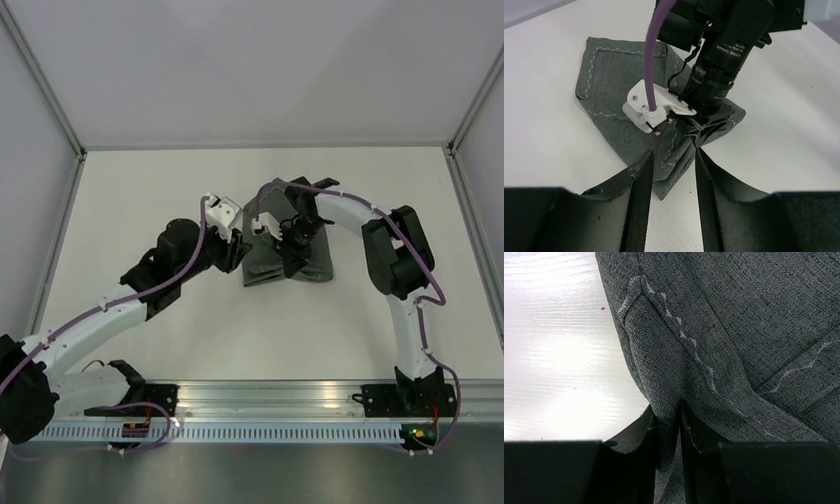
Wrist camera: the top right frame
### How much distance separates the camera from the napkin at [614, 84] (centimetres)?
40.9 centimetres.

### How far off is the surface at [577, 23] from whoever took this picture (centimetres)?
45.5 centimetres from the camera.

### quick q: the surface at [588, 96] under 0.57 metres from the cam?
Yes

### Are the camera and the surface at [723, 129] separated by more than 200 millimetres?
Yes

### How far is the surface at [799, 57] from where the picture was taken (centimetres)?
50.6 centimetres, roughly.

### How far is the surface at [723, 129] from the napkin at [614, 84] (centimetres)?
About 22.8 centimetres apart.

